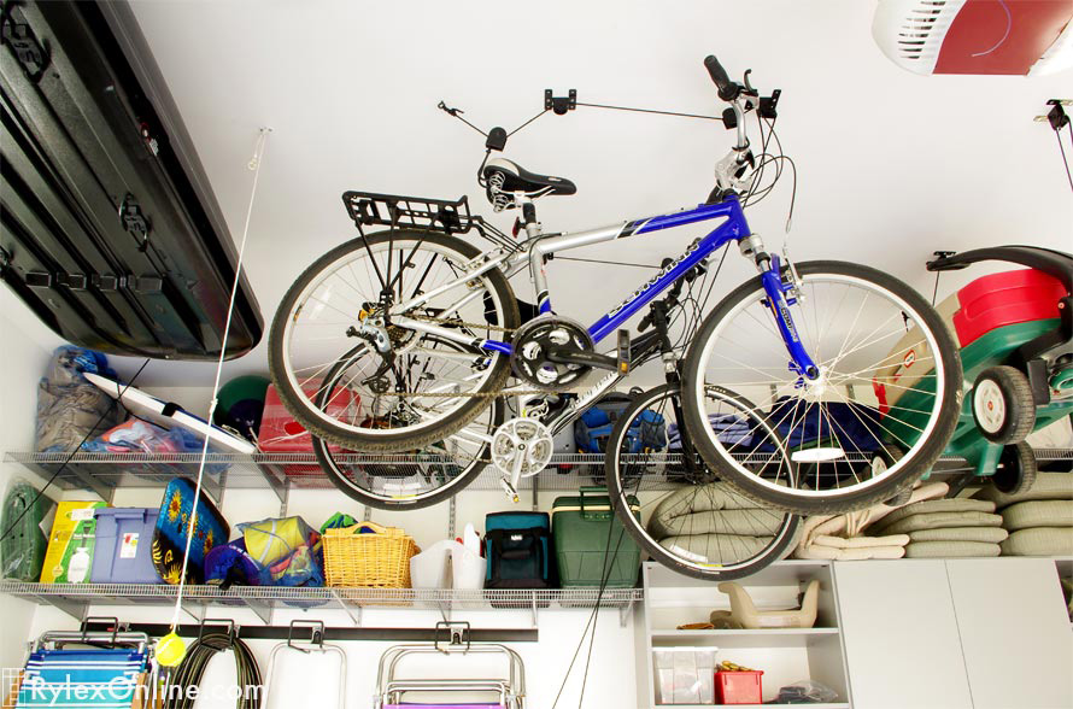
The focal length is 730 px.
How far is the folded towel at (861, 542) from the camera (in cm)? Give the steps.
Edge pixels: (812, 541), (910, 541)
Real size ≈ 39.1 cm
Apparent size = 910 - 812 = 98 px
Distance = focal length * real size / apparent size = 730 * 39.1 / 98 = 291.3 cm
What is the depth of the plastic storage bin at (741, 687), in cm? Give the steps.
Edge pixels: (714, 687), (762, 687)
Real size ≈ 17.9 cm
Apparent size = 762 - 714 = 48 px
Distance = focal length * real size / apparent size = 730 * 17.9 / 48 = 272.2 cm
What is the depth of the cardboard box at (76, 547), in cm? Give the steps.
Edge pixels: (81, 501), (63, 583)
Real size ≈ 34.9 cm
Apparent size = sqrt((81 - 63)^2 + (583 - 501)^2) = 84 px
Distance = focal length * real size / apparent size = 730 * 34.9 / 84 = 303.3 cm
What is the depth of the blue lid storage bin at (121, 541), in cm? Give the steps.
Edge pixels: (125, 507), (125, 583)
Real size ≈ 31.2 cm
Apparent size = 583 - 507 = 76 px
Distance = focal length * real size / apparent size = 730 * 31.2 / 76 = 299.7 cm
